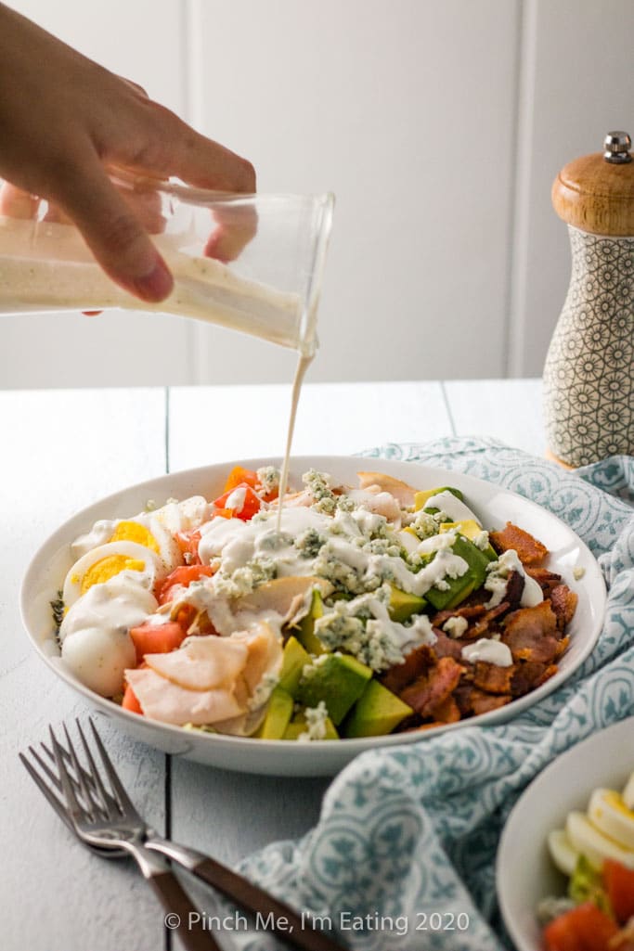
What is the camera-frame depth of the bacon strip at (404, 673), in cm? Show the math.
Edges: (386, 687), (433, 651)
Real size across the view ≈ 2.7 cm
Size in pixels = √((433 - 386)² + (687 - 651)²) = 59 px
Focal length ≈ 1520 px
Depth = focal length × real size / size in pixels = 1520 × 2.7 / 59 = 69.6 cm
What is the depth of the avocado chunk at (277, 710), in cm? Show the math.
Edges: (281, 688), (265, 740)
Real size across the view ≈ 2.4 cm
Size in pixels = √((281 - 265)² + (740 - 688)²) = 54 px
Depth = focal length × real size / size in pixels = 1520 × 2.4 / 54 = 67.6 cm
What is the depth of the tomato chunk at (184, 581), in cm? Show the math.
Edges: (156, 599), (210, 566)
Real size across the view ≈ 3.1 cm
Size in pixels = √((210 - 156)² + (599 - 566)²) = 63 px
Depth = focal length × real size / size in pixels = 1520 × 3.1 / 63 = 74.8 cm
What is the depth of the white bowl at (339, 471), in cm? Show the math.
Edges: (29, 636), (605, 581)
Real size across the view ≈ 29.4 cm
Size in pixels = √((605 - 29)² + (636 - 581)²) = 579 px
Depth = focal length × real size / size in pixels = 1520 × 29.4 / 579 = 77.2 cm
